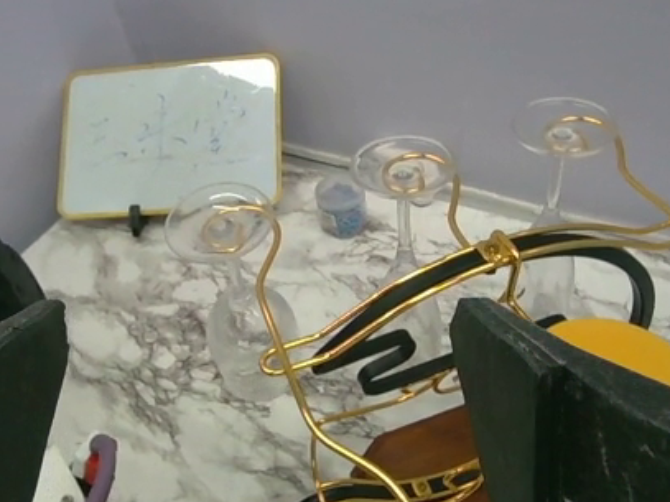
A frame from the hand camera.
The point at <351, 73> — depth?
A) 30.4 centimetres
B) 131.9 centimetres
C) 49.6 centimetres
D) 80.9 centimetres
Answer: D) 80.9 centimetres
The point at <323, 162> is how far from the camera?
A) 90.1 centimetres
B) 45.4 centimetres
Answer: A) 90.1 centimetres
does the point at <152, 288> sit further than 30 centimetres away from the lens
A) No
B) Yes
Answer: B) Yes
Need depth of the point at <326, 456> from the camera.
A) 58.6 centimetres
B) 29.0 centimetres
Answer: A) 58.6 centimetres
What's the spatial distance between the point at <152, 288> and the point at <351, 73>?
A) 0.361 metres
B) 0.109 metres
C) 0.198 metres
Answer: A) 0.361 metres
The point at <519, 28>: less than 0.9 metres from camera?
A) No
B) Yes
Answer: B) Yes
